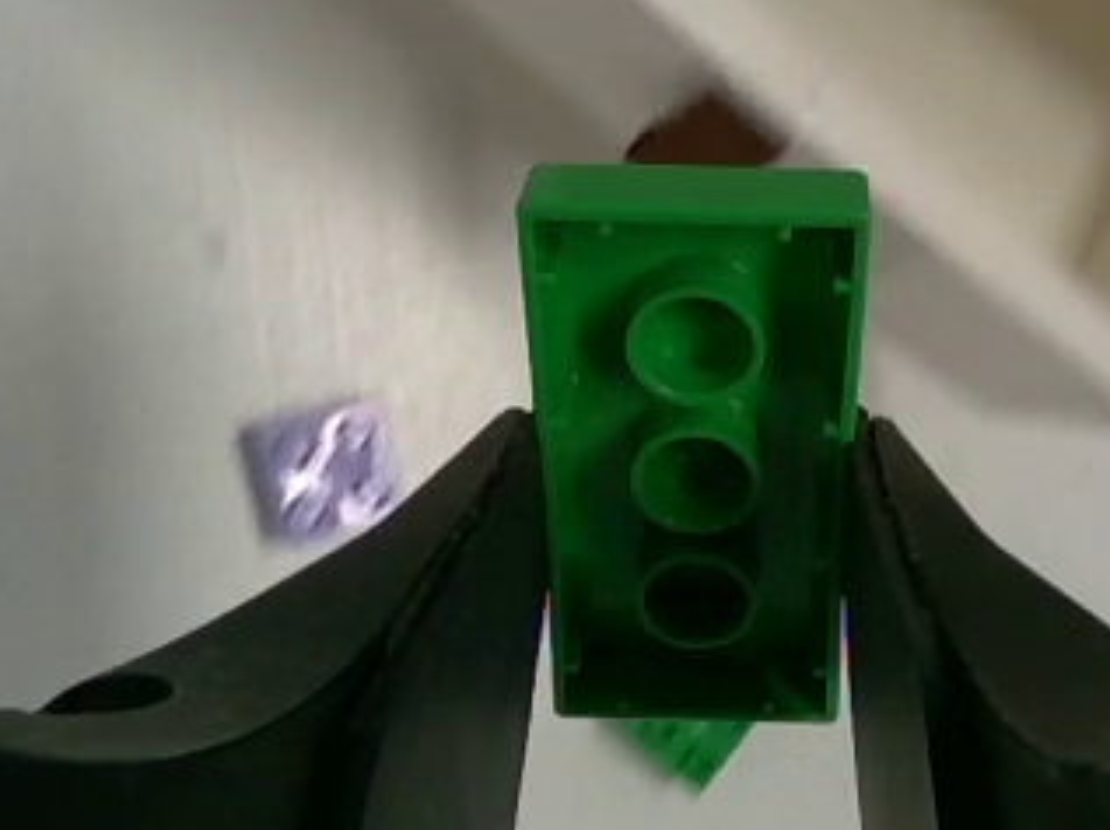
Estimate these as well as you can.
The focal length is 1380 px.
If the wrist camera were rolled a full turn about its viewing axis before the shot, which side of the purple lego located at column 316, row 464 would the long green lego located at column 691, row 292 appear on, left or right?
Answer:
right
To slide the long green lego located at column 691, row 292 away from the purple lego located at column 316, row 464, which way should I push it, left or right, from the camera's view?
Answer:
right
